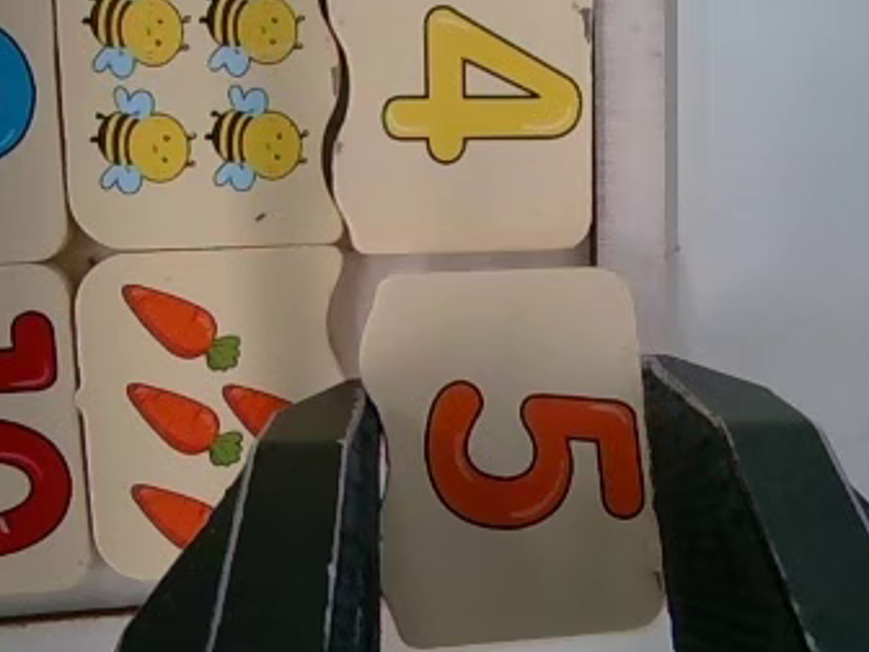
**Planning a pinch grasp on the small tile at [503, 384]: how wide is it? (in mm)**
24 mm.

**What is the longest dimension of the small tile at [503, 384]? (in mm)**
35 mm.

